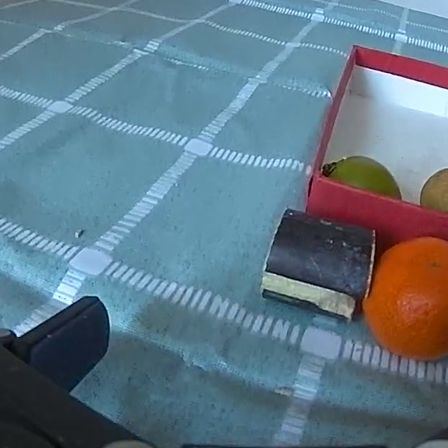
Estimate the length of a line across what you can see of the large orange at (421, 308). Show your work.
Physical span ~ 4.1 cm
Opposite edges: (404, 357), (445, 241)
Apparent span = sqrt((445 - 404)**2 + (357 - 241)**2) = 123 px
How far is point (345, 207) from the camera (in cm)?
19.9
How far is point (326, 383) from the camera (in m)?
0.158
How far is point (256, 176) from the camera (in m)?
0.258
